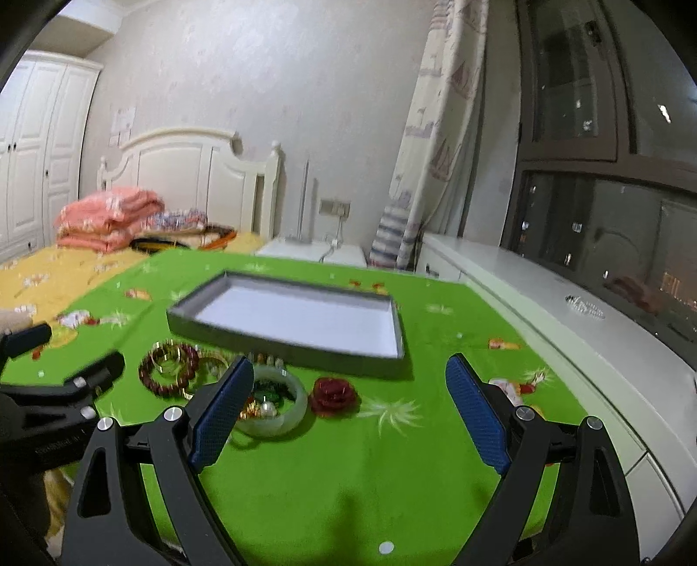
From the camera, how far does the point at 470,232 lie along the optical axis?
1098 millimetres

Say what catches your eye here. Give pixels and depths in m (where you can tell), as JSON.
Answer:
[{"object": "dark red bead bracelet", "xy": [153, 383]}, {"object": "red rose brooch", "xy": [333, 394], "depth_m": 0.230}, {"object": "pale jade bangle", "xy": [296, 412]}, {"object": "white window ledge", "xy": [566, 322]}, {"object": "empty grey tray", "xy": [279, 351], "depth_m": 0.279}]

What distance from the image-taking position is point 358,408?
0.241 m

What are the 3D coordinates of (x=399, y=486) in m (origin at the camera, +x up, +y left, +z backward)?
(-0.153, -0.038, -0.164)

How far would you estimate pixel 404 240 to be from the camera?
1.087 m

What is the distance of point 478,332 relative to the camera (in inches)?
16.28

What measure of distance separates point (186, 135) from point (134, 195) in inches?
19.42

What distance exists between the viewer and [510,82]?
0.815 meters

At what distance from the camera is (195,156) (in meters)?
1.318

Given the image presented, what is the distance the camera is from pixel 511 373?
309 mm

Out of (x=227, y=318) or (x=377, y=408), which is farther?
(x=227, y=318)

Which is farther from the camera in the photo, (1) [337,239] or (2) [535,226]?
(1) [337,239]

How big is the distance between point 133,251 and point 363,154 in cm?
137.4

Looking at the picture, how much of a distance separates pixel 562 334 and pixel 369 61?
166.8 cm

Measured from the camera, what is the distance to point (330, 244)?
4.931ft

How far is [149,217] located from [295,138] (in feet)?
3.022

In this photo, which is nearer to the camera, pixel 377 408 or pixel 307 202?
pixel 377 408

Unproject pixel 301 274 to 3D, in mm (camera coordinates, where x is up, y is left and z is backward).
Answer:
(28, 101, -556)
